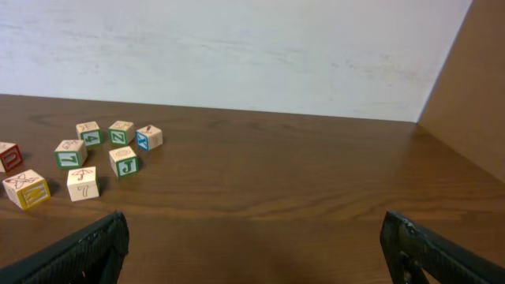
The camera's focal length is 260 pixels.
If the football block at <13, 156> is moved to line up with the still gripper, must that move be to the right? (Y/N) Y
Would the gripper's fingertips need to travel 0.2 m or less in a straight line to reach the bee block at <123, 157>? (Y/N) N
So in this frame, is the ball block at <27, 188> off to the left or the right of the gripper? left
